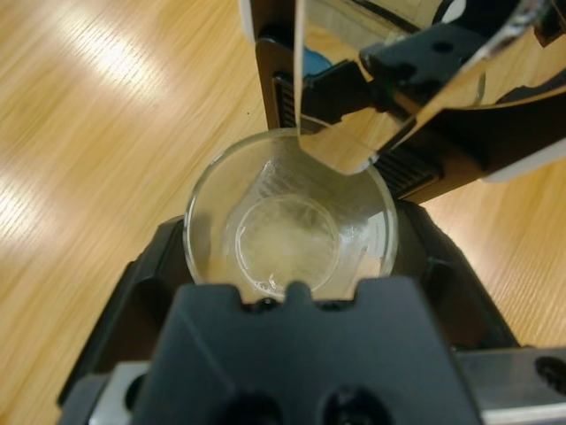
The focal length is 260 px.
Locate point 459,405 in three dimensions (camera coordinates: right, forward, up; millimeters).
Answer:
(26, 39, -26)

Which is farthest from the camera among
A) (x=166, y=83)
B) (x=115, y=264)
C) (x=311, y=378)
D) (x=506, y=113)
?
(x=166, y=83)

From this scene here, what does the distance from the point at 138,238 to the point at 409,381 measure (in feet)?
0.654

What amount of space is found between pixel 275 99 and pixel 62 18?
26.0cm

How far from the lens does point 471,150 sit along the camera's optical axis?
7.9 centimetres

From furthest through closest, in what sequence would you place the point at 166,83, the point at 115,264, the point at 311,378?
the point at 166,83, the point at 115,264, the point at 311,378

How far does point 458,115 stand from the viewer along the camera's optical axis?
71 mm

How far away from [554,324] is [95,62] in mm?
422

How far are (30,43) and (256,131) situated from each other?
8.41 inches

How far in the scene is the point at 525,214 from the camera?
210mm

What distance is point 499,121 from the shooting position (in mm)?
67

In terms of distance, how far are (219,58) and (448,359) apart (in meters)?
0.255

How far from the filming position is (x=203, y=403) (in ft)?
0.134

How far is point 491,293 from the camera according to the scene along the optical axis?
199mm

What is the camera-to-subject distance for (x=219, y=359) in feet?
0.151

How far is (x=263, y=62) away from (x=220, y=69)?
158mm

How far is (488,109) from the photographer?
0.065 m

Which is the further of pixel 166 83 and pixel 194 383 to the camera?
pixel 166 83

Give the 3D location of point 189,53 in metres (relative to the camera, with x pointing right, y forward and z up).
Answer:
(-0.083, 0.219, 0.147)

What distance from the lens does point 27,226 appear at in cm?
19.0

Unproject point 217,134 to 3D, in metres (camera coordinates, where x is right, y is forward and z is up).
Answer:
(-0.057, 0.209, 0.076)

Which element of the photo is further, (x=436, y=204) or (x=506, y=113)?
(x=436, y=204)

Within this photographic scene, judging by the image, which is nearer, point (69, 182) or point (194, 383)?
point (194, 383)
